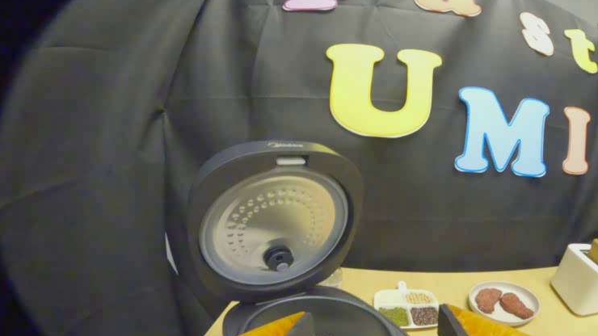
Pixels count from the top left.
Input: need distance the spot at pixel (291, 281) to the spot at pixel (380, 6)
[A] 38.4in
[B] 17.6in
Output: A
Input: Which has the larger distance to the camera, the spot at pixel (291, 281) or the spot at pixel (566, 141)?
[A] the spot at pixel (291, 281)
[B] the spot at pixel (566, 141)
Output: B
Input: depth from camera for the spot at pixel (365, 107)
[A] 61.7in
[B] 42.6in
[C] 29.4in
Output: C
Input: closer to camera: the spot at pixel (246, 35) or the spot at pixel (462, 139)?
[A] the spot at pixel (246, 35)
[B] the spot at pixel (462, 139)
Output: B
